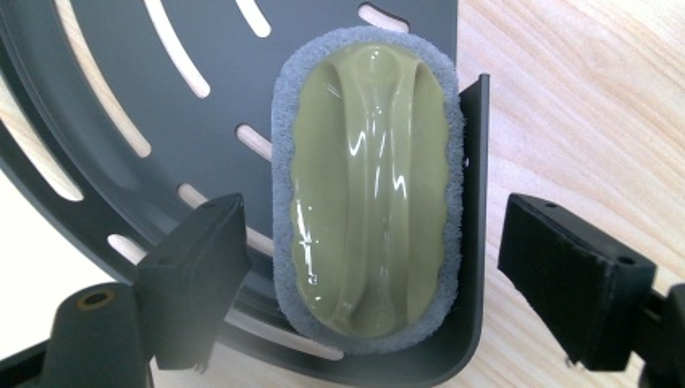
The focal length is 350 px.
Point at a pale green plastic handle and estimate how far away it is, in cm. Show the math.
Location: (369, 172)
Edge pixels: (369, 44), (369, 337)
Span in the image = 337 - 44 = 293 px
Physical span: about 10.7 cm
Depth = focal length * physical span / span in the image = 350 * 10.7 / 293 = 12.8 cm
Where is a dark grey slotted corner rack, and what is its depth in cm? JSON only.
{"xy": [131, 206], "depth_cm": 16.8}
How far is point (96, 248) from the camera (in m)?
0.135
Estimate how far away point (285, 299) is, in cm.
14.9
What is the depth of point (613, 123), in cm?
17.0
